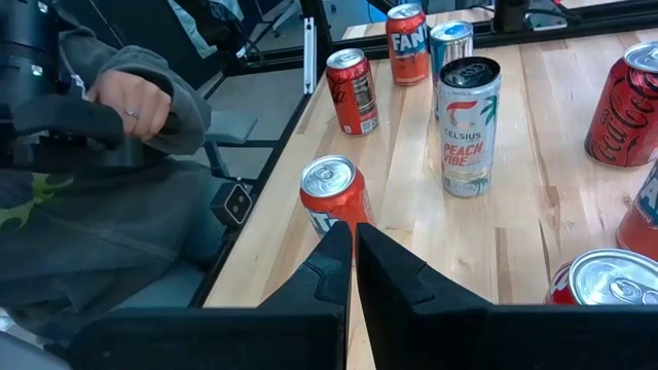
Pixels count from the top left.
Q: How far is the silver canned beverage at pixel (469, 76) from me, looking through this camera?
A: About 0.315 meters
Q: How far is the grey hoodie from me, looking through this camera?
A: About 0.470 meters
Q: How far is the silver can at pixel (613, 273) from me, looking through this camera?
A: About 0.193 meters
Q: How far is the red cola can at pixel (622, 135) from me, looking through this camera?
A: About 0.346 meters
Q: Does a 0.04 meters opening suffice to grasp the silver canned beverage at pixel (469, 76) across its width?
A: Nope
